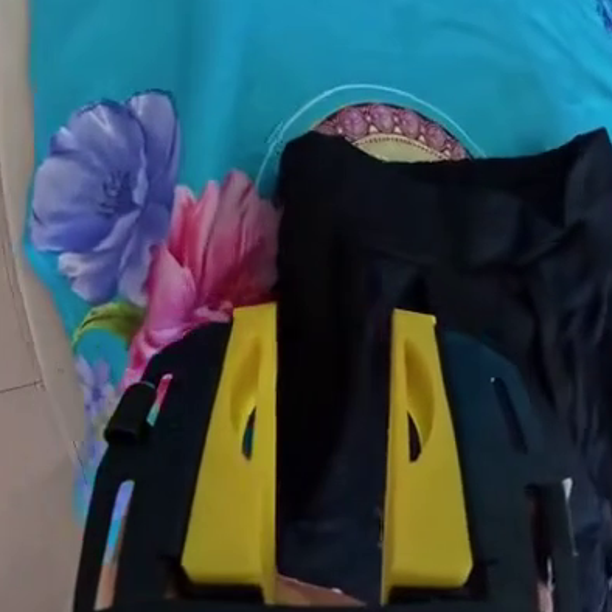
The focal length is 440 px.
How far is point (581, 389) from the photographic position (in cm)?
35.0

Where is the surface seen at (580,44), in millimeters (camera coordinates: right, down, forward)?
(351, -344, 440)

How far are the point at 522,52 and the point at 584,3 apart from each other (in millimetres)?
278

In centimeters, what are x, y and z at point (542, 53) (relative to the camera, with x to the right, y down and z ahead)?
(25.4, -27.7, 38.7)

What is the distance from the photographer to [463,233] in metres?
0.278

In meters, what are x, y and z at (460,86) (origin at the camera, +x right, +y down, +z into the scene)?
(0.124, -0.180, 0.317)

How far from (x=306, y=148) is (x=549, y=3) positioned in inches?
17.28

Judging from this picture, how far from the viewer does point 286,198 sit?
0.233m

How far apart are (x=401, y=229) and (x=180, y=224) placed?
0.129 m

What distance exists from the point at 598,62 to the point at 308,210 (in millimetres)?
544

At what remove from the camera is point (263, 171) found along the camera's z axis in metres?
0.235

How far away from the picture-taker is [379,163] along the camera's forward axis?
0.256 metres

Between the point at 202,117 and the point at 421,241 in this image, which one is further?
the point at 421,241

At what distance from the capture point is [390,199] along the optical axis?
0.835 feet

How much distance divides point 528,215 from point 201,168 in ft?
0.749

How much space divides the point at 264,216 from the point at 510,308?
0.188 meters

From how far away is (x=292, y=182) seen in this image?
0.763 ft

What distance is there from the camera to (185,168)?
20.1cm

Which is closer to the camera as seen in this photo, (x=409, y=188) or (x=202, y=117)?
(x=202, y=117)

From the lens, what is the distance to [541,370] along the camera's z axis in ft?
1.010
